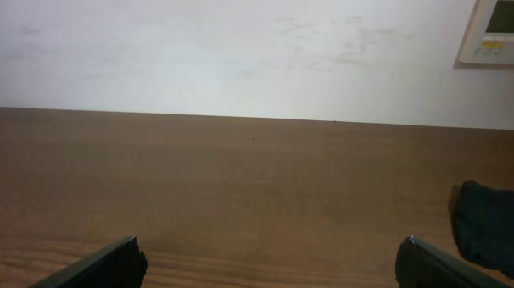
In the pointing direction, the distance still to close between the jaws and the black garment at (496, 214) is 0.213 metres.
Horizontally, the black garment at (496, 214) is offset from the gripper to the right.
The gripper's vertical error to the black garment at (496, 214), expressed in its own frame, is 0.147 metres down.
